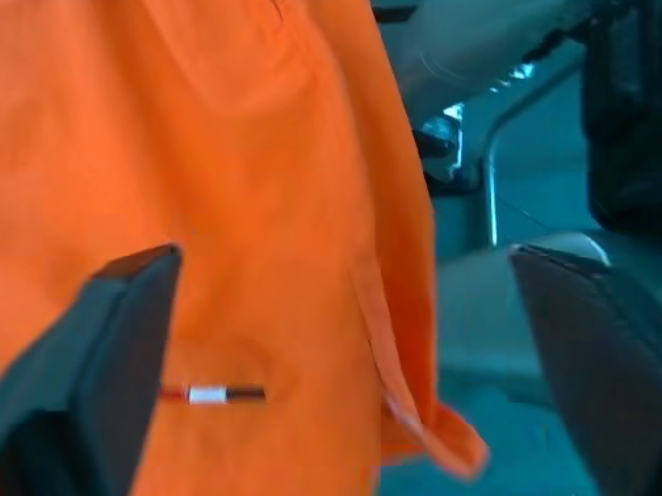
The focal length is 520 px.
### how much deeper in the frame is the spot at (x=443, y=32) than the spot at (x=19, y=252)
Approximately 9.1in.

### How far into the scene is the spot at (x=71, y=30), counting from the camera?
The camera is 7.4in from the spot at (x=71, y=30).

### Between the spot at (x=495, y=353) and the spot at (x=652, y=25), which is further from where the shot was taken?
Probably the spot at (x=495, y=353).

### How far away from the viewer does the spot at (x=28, y=205) sit?
Close to 7.3in.

